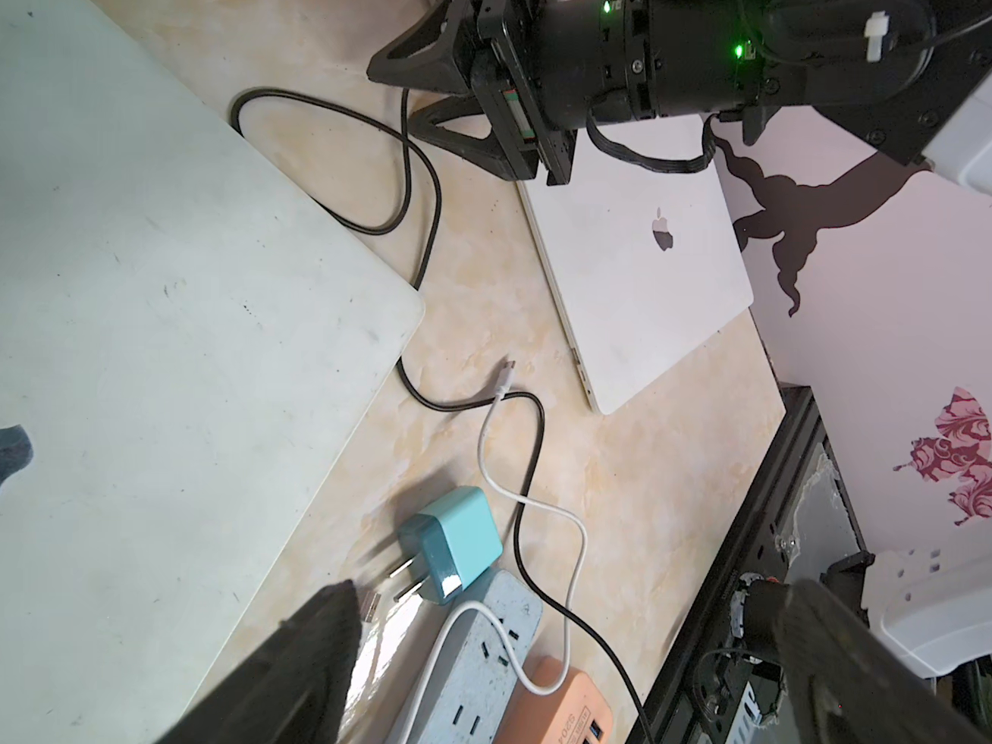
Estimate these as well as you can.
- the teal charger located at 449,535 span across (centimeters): 4.4
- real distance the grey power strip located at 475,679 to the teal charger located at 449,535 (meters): 0.071
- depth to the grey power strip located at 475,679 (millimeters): 263
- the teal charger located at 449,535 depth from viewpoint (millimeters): 267
